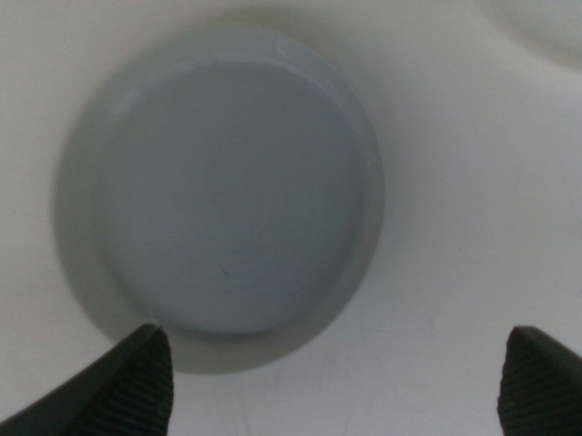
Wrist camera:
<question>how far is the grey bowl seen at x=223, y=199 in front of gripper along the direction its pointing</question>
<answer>7.4 inches</answer>
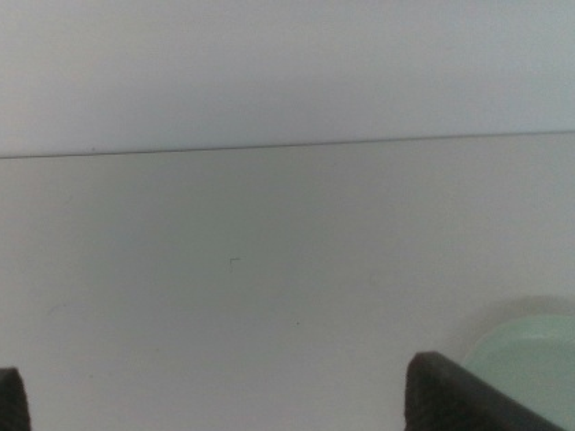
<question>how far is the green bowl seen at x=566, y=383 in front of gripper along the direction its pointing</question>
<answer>11.2 inches</answer>
